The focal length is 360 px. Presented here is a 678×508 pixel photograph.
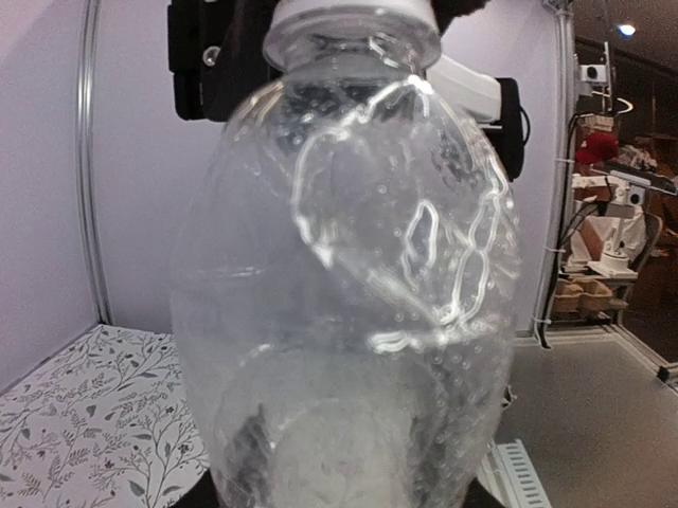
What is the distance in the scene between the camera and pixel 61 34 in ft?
1.727

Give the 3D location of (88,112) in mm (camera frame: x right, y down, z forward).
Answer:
(-568, -315, 655)

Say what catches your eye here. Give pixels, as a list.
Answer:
- bottle [349,318]

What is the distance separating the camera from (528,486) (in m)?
0.328

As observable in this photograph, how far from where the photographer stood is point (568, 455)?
363 mm

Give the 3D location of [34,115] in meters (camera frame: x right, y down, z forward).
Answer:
(-0.598, -0.265, 0.509)

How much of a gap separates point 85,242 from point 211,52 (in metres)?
0.831

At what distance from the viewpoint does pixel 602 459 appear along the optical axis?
340 mm

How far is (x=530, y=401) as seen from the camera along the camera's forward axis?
0.492 metres

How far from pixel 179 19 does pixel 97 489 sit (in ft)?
1.566

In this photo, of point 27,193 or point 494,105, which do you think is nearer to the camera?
point 494,105

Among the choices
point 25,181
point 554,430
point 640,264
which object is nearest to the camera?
point 554,430

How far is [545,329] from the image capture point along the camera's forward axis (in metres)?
0.686

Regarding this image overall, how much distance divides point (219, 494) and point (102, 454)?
1.550ft

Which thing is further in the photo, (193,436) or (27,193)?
(27,193)

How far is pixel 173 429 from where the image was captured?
433 mm

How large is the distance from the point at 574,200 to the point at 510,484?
0.544 m

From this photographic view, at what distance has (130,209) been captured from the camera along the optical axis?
71.3 cm
